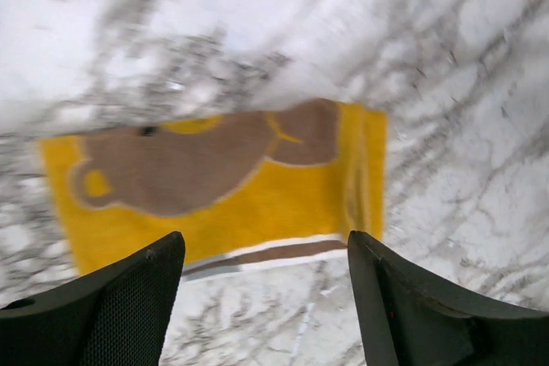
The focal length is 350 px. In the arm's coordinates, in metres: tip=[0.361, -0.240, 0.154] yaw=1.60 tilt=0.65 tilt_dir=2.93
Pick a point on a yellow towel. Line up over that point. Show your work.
Yellow towel: at (247, 179)
Where the gripper would land: (242, 179)
Error right in the picture: about 0.004 m
Error up in the picture: about 0.000 m
Picture right, in the arm's axes = (cos(yaw), sin(yaw)) = (cos(1.60), sin(1.60)) = (-0.029, 1.000)
Picture up, in the arm's axes = (-sin(yaw), cos(yaw)) = (-1.000, -0.029)
Move = error right * picture right + error up * picture up = 0.004 * (-0.029, 1.000) + 0.000 * (-1.000, -0.029) = (0.000, 0.004) m
New position = tip + move = (0.361, -0.240) + (0.000, 0.004) = (0.361, -0.236) m
Length of the move = sqrt(0.000^2 + 0.004^2) = 0.004 m
Lined up to begin with (within 0.02 m)? 0.004 < 0.02, so yes
